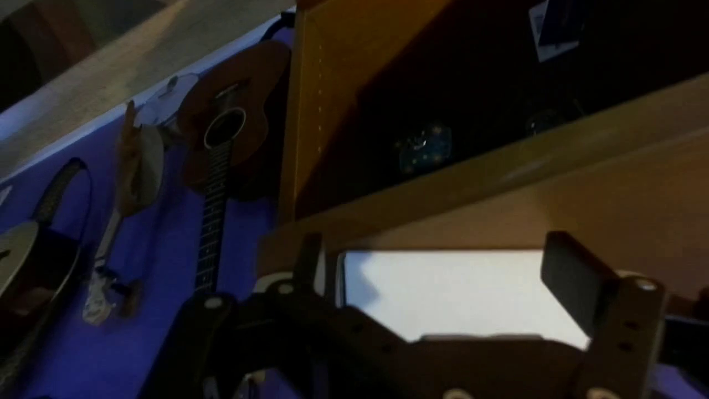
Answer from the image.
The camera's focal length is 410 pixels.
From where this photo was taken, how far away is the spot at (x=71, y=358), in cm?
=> 95.8 cm.
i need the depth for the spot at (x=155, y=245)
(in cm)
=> It's about 105.7 cm away.
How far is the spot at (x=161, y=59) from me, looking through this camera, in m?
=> I'd estimate 1.723 m.
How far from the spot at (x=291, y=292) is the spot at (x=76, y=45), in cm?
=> About 199.2 cm apart.
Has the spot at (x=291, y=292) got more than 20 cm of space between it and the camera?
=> No.
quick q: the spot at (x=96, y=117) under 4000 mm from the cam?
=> Yes.
